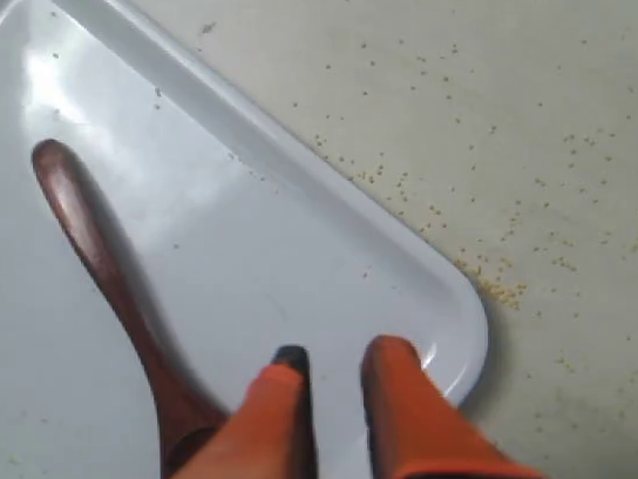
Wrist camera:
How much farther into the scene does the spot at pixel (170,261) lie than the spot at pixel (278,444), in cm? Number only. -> 14.8
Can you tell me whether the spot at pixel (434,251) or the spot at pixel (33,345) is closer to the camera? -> spot at pixel (434,251)
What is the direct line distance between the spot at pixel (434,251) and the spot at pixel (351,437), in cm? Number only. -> 7.5
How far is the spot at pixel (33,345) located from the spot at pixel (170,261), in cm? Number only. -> 6.7
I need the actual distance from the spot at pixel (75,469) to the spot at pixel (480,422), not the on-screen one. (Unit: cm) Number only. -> 15.8
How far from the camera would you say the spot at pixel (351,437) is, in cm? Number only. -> 21.4
